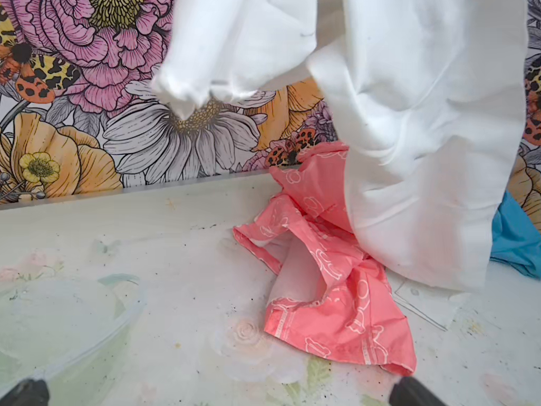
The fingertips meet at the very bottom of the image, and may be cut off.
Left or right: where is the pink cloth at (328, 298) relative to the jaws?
right
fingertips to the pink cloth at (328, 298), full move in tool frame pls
right by 141mm, down by 218mm and forward by 285mm
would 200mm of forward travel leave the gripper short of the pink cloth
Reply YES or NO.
YES
